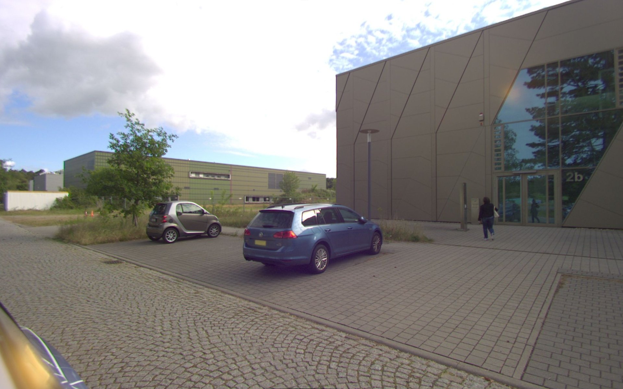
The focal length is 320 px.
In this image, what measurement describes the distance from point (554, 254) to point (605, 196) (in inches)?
312

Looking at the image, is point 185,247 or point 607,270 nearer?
point 607,270

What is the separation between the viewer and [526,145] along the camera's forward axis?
36.6 m

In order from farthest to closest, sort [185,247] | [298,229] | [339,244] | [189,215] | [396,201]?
[396,201], [189,215], [185,247], [339,244], [298,229]

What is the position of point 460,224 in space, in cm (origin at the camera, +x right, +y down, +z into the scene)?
(807, 156, 1696)

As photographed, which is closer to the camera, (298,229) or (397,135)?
(298,229)

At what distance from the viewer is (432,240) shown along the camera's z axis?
11.2 metres

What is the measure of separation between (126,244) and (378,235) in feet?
31.3

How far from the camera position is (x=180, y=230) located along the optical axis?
40.8 ft

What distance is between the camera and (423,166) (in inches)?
731

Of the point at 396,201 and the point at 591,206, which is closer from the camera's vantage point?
the point at 591,206

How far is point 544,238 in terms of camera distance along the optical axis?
11319 mm

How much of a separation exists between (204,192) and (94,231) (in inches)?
2404

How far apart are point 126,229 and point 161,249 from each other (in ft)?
15.9

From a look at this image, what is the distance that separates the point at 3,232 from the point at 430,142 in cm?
2319

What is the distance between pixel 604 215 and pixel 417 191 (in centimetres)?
809

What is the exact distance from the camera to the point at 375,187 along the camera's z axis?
20.6 meters

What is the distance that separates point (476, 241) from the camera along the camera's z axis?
11056mm

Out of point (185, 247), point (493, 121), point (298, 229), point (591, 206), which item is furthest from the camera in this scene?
point (493, 121)

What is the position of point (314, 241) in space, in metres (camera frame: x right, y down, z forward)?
(0.16, 0.97, 6.76)

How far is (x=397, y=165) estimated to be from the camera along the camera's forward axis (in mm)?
19657

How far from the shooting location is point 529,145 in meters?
36.5

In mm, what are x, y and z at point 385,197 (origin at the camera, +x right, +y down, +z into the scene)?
(4920, 252, 20112)
